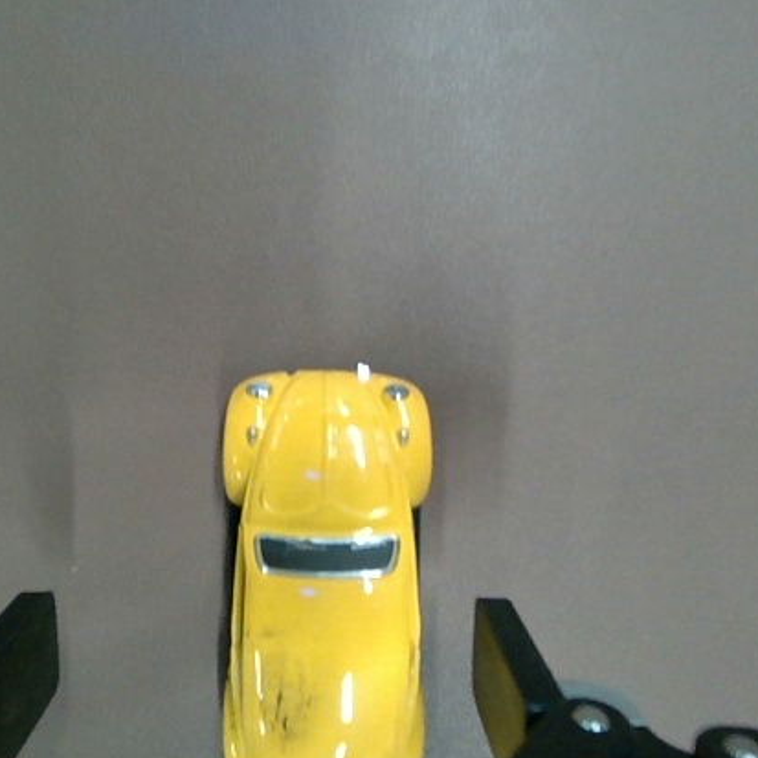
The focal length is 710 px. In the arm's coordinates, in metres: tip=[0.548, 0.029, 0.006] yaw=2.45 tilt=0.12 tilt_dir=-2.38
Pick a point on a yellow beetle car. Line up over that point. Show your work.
Yellow beetle car: pixel (325, 599)
Where the gripper would land: (271, 611)
Offset right in the picture ≈ 0.011 m
Offset up in the picture ≈ 0.012 m
Picture right, in the arm's axes = (cos(yaw), sin(yaw)) = (cos(2.45), sin(2.45)) = (-0.770, 0.638)
Picture up, in the arm's axes = (-sin(yaw), cos(yaw)) = (-0.638, -0.770)
Move = offset right * picture right + offset up * picture up = 0.011 * (-0.770, 0.638) + 0.012 * (-0.638, -0.770) = (-0.016, -0.002) m
Target = tip + move = (0.548, 0.029) + (-0.016, -0.002) = (0.532, 0.027) m
Length of the move = sqrt((-0.016)^2 + (-0.002)^2) = 0.016 m
Already lined up (within 0.02 m)? 0.016 < 0.02, so yes
